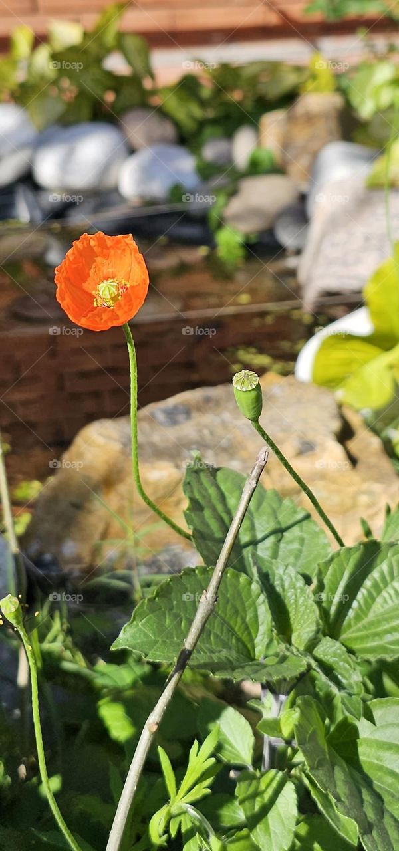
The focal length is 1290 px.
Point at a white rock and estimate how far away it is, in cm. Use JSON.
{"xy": [80, 157], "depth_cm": 200.9}
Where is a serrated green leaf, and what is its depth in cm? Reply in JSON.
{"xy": [221, 632], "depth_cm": 58.2}
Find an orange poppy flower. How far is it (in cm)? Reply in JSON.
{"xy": [101, 281], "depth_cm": 54.2}
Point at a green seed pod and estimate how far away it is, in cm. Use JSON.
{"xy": [249, 394], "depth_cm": 48.5}
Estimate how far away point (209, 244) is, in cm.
186.6
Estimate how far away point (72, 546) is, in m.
0.937
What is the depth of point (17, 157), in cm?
205.9
